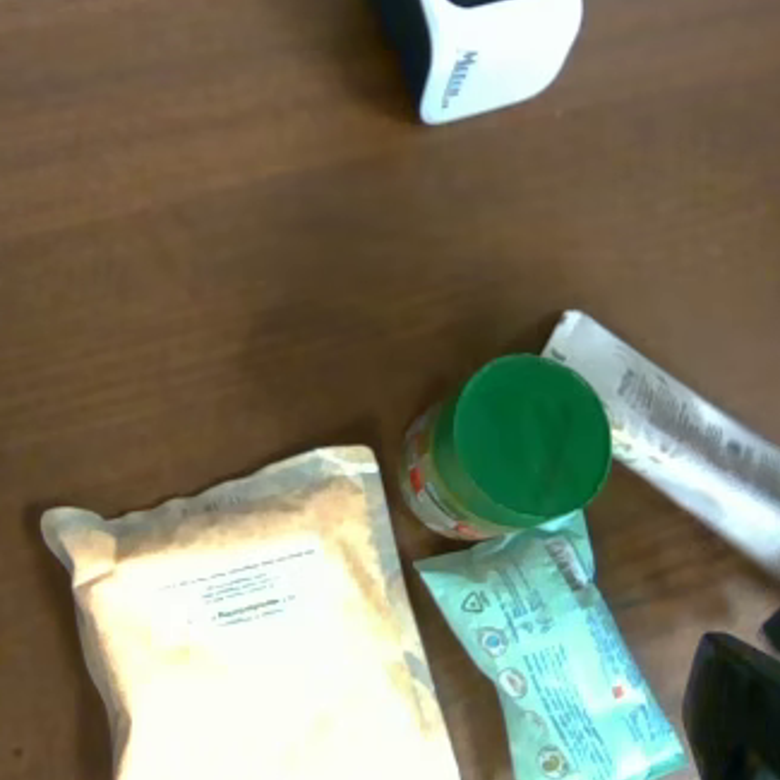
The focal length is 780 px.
the packet at [248, 630] offset from the fingertips along pointing direction: 0.180 m.
required lateral move for the packet at [248, 630]: Left.
the teal pouch up/down from approach axis (gripper frame): 0.195 m down.
required lateral move for the teal pouch: Right.
